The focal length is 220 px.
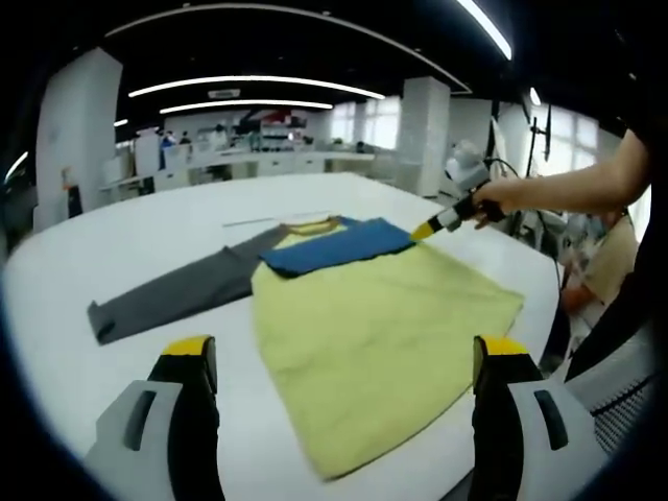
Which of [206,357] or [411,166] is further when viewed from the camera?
[411,166]

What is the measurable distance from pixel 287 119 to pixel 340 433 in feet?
21.55

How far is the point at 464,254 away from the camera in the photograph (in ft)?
1.36

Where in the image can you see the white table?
[125,231]

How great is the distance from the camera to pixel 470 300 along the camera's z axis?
28.1cm

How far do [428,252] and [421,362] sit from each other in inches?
10.08

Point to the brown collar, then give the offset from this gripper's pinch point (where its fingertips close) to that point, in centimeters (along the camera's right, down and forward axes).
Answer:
[311, 227], offset (-6.5, -9.0, 34.8)

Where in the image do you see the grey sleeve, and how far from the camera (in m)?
(167, 292), 0.235 m

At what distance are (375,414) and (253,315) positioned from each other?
6.63 inches

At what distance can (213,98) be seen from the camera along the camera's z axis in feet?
13.98

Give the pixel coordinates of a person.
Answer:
[612,261]

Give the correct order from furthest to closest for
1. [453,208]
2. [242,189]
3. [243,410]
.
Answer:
[242,189], [453,208], [243,410]

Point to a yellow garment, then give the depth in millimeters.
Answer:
(376,334), 224 millimeters

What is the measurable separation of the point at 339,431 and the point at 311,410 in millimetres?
29

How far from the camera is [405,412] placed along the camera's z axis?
0.464ft

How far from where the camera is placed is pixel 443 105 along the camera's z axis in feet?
11.97

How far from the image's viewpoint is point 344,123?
5715 millimetres

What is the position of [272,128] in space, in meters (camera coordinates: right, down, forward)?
(-1.900, -3.160, 5.209)

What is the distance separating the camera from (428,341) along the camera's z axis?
0.21 meters

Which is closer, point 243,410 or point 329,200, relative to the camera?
point 243,410

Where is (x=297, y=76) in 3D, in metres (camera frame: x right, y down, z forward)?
(-1.047, -3.917, 3.976)

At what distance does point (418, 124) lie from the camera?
3866mm
